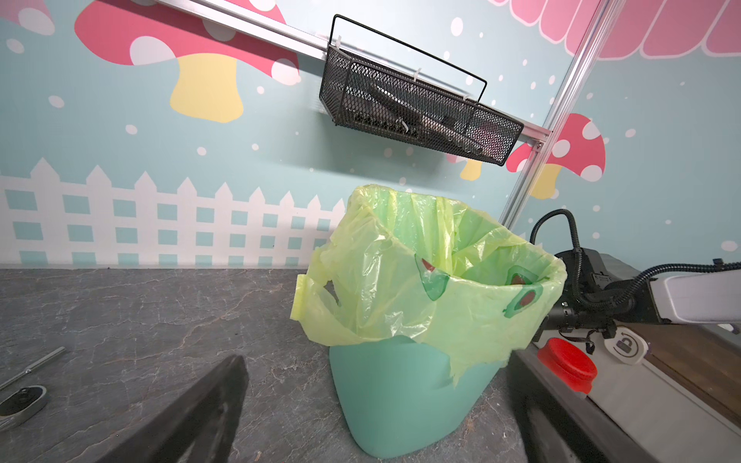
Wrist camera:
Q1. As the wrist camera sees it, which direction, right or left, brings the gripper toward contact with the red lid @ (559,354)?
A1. Right

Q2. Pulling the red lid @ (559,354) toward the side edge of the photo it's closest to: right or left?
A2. Right

